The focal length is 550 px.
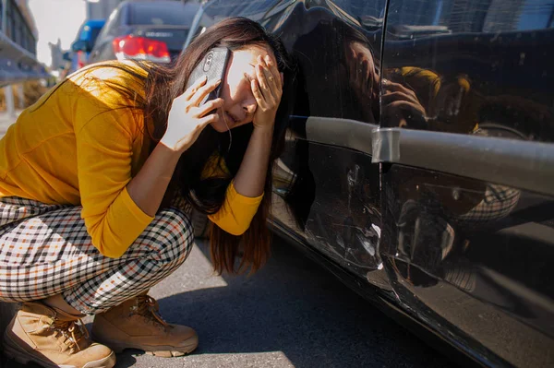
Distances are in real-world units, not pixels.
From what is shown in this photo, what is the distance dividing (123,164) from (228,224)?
0.43 meters

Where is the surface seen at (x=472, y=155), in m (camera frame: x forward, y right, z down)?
(0.90, 0.32, -0.05)

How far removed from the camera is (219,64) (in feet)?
4.35

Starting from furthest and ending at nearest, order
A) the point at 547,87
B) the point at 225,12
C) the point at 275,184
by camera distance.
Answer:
the point at 225,12 → the point at 275,184 → the point at 547,87

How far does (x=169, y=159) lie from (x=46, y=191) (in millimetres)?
446

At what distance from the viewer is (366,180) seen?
118 cm

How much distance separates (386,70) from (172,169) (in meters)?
0.61

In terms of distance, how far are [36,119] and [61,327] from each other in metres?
0.63

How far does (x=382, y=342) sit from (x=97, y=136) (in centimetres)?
112

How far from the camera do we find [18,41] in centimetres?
1216

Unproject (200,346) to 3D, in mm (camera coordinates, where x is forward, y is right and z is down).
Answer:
(1800, -250, 533)

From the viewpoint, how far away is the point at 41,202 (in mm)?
1580

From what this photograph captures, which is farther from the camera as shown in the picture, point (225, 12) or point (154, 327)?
point (225, 12)

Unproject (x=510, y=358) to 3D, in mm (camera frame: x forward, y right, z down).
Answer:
(928, 394, 295)

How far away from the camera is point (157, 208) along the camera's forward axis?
4.73 feet

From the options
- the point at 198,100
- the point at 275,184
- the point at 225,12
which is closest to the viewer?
the point at 198,100

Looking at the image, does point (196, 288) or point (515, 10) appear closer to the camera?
point (515, 10)

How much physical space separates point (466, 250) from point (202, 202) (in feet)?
3.00

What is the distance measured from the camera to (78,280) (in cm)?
154

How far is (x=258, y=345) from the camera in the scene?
71.0 inches

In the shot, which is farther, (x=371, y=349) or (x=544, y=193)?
(x=371, y=349)

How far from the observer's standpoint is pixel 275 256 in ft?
8.66

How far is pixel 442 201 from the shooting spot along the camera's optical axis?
3.17 feet
